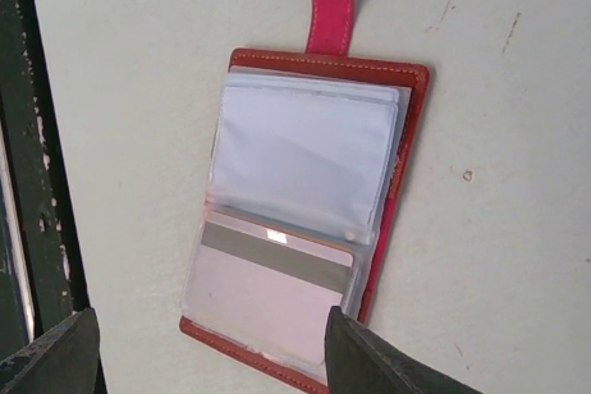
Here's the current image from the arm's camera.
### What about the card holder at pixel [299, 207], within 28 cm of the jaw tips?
Yes.

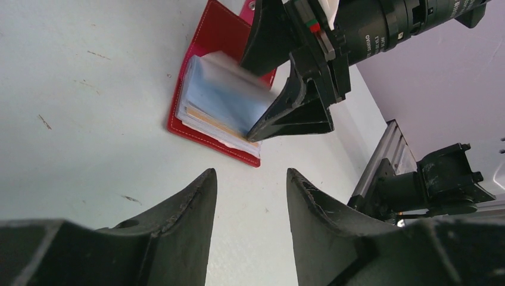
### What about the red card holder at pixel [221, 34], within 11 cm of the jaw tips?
No.

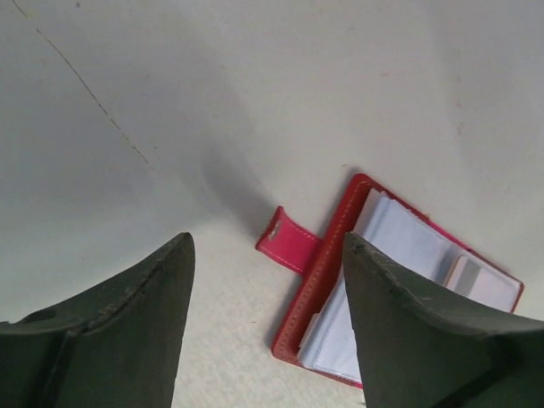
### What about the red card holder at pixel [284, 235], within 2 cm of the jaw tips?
No.

